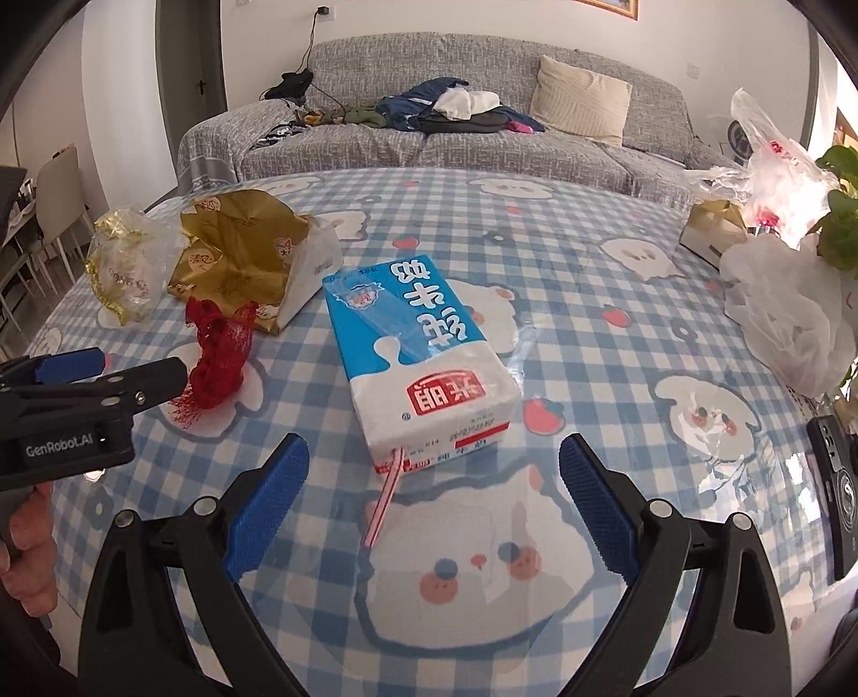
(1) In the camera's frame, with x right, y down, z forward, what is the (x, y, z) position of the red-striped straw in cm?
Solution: -1.6, 4.6, 11.8
